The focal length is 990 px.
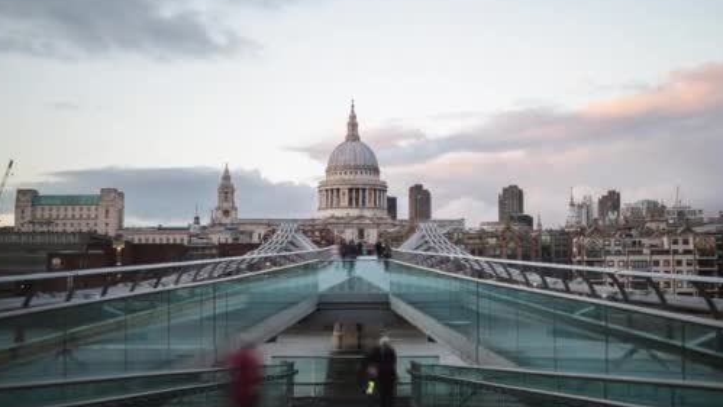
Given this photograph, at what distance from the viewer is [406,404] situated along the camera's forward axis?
1428 centimetres

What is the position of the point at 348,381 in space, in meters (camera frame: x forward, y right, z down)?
(16.00, -0.21, 2.89)

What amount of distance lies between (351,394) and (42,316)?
27.6 ft

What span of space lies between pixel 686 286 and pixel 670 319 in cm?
454

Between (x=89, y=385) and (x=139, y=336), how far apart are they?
1.54m

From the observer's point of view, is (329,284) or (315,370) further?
(329,284)

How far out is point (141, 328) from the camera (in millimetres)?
9115

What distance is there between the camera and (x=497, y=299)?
39.4ft

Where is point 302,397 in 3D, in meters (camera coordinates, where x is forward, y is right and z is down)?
(14.75, -0.89, 2.90)

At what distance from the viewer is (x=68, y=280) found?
9946 mm

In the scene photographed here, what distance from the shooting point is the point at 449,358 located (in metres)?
29.0

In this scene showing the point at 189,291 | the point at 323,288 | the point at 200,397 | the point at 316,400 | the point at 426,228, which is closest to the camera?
the point at 200,397

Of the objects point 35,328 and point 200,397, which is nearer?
point 35,328

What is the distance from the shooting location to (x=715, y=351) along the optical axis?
6.16 meters

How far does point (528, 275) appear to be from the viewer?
13262mm

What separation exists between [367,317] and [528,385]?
16461 mm

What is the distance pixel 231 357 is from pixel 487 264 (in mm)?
10386

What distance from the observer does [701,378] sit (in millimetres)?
6332

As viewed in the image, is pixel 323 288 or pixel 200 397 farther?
pixel 323 288

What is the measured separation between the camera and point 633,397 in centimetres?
706

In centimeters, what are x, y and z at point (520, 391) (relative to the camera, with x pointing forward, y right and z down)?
(907, 146, 173)

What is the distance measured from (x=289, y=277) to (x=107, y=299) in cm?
1116

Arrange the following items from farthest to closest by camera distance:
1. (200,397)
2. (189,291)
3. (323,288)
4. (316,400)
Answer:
(323,288) → (316,400) → (189,291) → (200,397)
